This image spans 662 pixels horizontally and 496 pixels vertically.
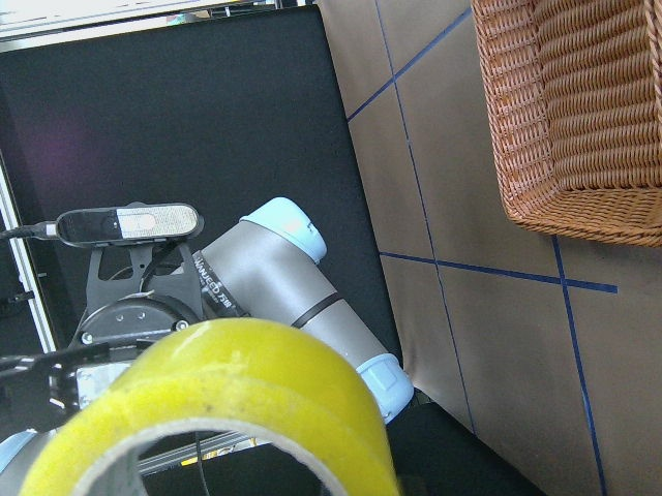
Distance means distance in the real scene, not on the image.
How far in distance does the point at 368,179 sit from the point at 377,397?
3.271 feet

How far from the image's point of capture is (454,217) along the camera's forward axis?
35.41 inches

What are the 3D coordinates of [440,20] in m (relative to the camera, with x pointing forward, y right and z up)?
(0.770, 0.174, 0.365)

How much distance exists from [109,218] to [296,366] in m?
0.260

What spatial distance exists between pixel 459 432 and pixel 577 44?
883 millimetres

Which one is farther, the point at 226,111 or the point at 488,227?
the point at 226,111

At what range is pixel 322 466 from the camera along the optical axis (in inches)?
3.82

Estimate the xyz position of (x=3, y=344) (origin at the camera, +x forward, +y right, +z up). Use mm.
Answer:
(1247, -860, -257)

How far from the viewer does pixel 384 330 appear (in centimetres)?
147.2

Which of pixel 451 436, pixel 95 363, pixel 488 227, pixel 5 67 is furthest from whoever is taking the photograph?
pixel 5 67

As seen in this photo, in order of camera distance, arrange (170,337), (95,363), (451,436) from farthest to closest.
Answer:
(451,436), (95,363), (170,337)

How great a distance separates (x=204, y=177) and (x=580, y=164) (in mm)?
1044

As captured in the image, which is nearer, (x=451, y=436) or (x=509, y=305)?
(x=509, y=305)

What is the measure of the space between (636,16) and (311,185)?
103.1 cm

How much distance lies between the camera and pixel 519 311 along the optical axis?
765 millimetres

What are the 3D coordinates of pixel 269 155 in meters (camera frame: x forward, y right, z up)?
(1.383, -0.182, 0.263)

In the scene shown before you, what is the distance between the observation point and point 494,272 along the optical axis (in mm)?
809

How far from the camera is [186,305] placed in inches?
12.72

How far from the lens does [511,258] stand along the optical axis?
2.463ft

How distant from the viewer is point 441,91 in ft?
2.709

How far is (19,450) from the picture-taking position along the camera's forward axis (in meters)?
0.295

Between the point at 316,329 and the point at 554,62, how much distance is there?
1.351 feet

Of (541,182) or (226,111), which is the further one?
(226,111)
